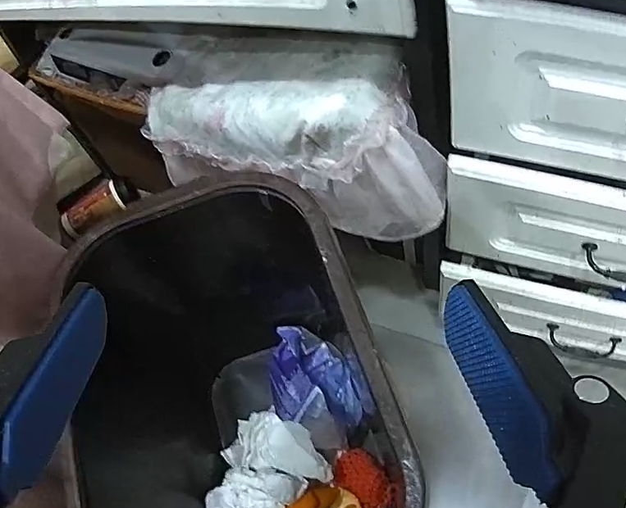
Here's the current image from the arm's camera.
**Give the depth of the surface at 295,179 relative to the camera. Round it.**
53cm

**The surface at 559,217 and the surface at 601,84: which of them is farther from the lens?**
the surface at 559,217

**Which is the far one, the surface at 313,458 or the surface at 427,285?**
the surface at 427,285

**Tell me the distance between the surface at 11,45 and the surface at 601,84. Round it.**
99cm

